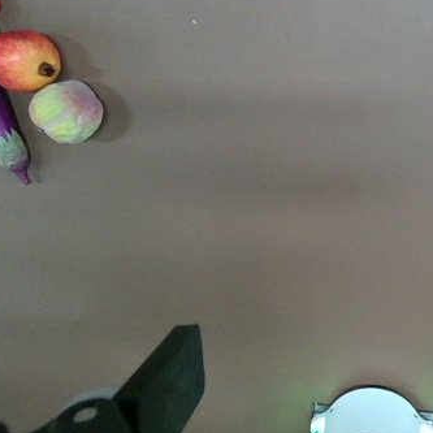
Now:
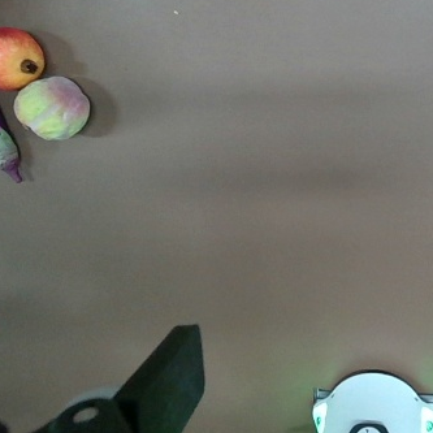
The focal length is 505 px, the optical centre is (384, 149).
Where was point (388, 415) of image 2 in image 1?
[387, 431]
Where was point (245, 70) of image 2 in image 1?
[260, 82]
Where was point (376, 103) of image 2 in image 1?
[388, 119]
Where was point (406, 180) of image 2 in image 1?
[414, 195]
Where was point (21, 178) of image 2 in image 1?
[29, 180]
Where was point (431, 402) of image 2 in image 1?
[429, 419]
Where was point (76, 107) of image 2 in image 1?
[90, 111]
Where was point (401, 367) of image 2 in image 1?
[400, 383]
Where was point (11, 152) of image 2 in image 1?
[21, 154]
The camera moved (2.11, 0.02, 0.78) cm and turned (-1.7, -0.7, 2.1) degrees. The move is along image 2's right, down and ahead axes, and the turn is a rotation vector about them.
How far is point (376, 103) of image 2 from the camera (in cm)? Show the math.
Same point in image 1: (388, 119)
Lens distortion: small
With the camera's turn undone = (388, 119) rotated by (1.7, 0.7, -2.1) degrees = (393, 104)
Parallax in x = 393 - 376 = 17 px
Pixels from centre = 393 - 384 = 9 px
Depth = (focal length * move right - pixels from centre * move ahead) / parallax = (505 * 2.11 - 9 * 0.78) / 17 = (1065.55 - 7.02) / 17 = 1058.53 / 17 = 62.3 cm
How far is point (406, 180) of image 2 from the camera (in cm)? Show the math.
Same point in image 1: (414, 195)
Lens distortion: small
With the camera's turn undone = (414, 195) rotated by (1.7, 0.7, -2.1) degrees = (422, 179)
Parallax in x = 422 - 406 = 16 px
Pixels from centre = 422 - 384 = 38 px
Depth = (focal length * move right - pixels from centre * move ahead) / parallax = (505 * 2.11 - 38 * 0.78) / 16 = (1065.55 - 29.64) / 16 = 1035.91 / 16 = 64.7 cm
